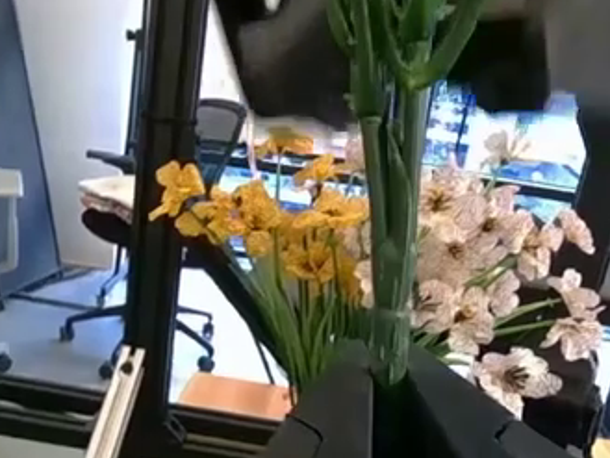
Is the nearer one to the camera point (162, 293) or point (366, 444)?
point (366, 444)

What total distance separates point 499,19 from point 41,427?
54.6 cm

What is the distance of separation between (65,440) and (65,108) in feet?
9.244

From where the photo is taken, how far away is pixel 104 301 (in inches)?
117.65

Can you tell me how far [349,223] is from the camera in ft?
1.009

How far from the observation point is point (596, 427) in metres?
0.522

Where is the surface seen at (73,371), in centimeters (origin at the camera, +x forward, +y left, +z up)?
(234.8, 89.1, -55.4)

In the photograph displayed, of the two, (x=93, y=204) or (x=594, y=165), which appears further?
(x=93, y=204)

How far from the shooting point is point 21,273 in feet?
9.768

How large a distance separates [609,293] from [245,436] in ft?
1.862

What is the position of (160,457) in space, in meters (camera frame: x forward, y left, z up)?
(0.544, 0.131, -0.208)

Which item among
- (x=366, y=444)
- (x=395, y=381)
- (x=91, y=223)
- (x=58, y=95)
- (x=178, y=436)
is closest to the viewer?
(x=366, y=444)

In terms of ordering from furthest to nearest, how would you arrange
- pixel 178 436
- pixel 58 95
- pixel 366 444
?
1. pixel 58 95
2. pixel 178 436
3. pixel 366 444

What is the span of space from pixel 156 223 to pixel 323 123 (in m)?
0.375

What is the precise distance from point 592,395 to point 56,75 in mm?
3065

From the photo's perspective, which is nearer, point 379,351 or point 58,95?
point 379,351

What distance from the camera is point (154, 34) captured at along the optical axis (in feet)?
1.539

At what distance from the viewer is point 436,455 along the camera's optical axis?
0.071 meters

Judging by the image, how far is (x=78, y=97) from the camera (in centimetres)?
306.4

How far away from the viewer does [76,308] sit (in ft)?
9.597

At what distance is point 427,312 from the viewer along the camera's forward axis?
0.879 ft

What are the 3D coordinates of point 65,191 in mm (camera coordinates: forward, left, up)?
(3151, 1211, 184)

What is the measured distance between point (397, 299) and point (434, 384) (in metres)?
0.019
